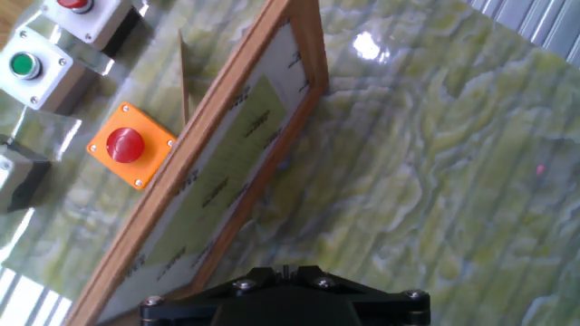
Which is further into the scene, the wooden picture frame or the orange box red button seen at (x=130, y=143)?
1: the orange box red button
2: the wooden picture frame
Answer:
1: the orange box red button
